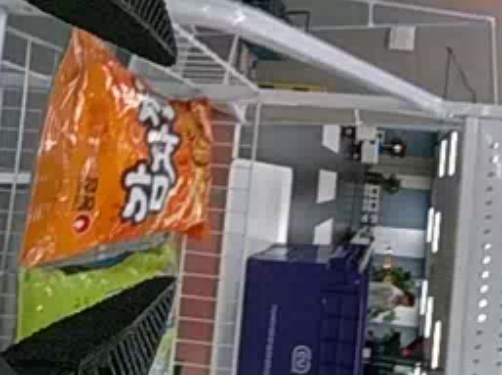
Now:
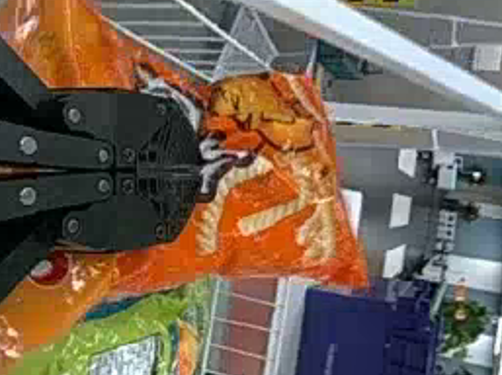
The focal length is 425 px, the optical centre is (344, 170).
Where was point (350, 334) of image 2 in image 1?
[290, 295]
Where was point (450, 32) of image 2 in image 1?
[366, 13]
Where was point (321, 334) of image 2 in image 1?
[263, 298]
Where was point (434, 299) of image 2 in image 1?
[362, 258]
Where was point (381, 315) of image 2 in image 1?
[317, 276]
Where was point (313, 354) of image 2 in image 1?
[256, 317]
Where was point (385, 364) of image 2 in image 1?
[323, 317]
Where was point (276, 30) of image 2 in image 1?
hidden
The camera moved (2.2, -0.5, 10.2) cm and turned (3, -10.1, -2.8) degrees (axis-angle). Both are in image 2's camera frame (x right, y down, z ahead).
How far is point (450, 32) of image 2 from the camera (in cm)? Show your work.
In image 1: (366, 13)
Lens distortion: small
With the camera's turn undone = (366, 13) rotated by (-3, 10.1, 2.8) degrees = (449, 37)
Shift in y = 37 - 32 = 5 px, too small to triangulate
Estimated depth ≈ 198.0 cm
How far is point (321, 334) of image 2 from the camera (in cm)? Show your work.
In image 1: (263, 298)
Lens distortion: small
With the camera's turn undone = (263, 298) rotated by (-3, 10.1, 2.8) degrees = (331, 318)
Shift in y = 318 - 334 = -16 px
Pixels from centre = 318 - 170 = 148 px
Depth = (focal length · move down - pixels from centre · move ahead) / shift = (425 · (-0.5) - 148 · 10.2) / (-16) = (-212.5 - 1509.6) / (-16) = -1722.1 / (-16) = 107.6 cm
